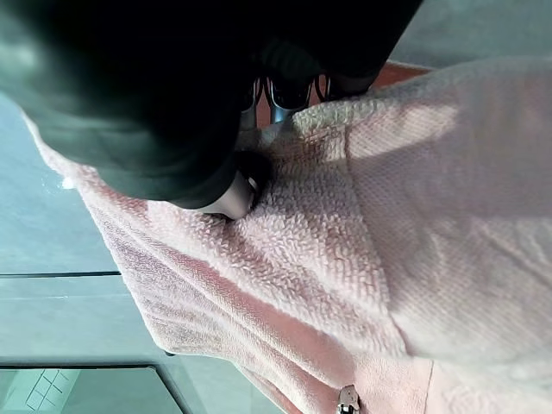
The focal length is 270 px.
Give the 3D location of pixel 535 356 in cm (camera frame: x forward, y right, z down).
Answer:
(14.4, 14.7, 7.4)

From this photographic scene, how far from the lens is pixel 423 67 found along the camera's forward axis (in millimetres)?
155

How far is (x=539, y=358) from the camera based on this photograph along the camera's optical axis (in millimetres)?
144

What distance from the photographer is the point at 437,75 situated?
120mm

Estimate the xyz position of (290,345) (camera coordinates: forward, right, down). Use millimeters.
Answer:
(172, 17, 79)

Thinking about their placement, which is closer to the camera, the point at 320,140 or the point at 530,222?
the point at 320,140

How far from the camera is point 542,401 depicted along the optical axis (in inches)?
6.60

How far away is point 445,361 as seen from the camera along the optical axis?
0.532ft

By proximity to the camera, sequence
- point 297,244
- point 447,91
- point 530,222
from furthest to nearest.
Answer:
1. point 530,222
2. point 447,91
3. point 297,244

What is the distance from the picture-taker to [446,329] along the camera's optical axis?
0.140 m

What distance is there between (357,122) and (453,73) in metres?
0.059

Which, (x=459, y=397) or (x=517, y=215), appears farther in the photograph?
(x=459, y=397)

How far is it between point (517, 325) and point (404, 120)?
12.5 cm

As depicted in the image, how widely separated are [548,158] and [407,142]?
0.079 metres

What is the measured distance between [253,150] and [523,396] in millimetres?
235

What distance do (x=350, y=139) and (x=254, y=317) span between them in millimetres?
104

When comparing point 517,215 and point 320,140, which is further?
point 517,215

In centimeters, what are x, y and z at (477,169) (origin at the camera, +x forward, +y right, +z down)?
(13.5, 10.6, -2.5)

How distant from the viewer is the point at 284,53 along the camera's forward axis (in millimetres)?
76

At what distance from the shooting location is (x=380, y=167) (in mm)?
114

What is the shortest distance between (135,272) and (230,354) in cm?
10.0

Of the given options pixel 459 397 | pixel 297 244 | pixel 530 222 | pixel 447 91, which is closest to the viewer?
pixel 297 244

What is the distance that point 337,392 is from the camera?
0.211m
